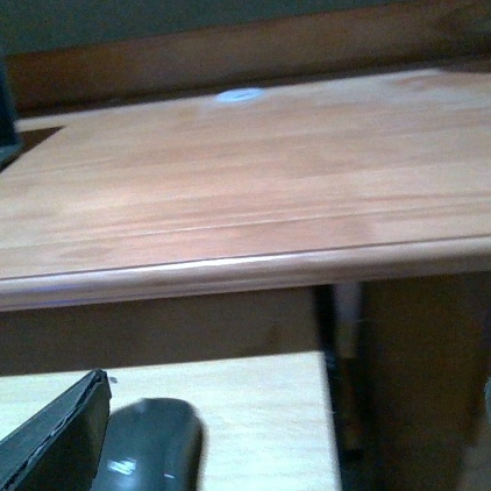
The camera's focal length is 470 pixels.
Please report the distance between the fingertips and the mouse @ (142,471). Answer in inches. 5.8
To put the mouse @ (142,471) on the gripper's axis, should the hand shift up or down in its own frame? down
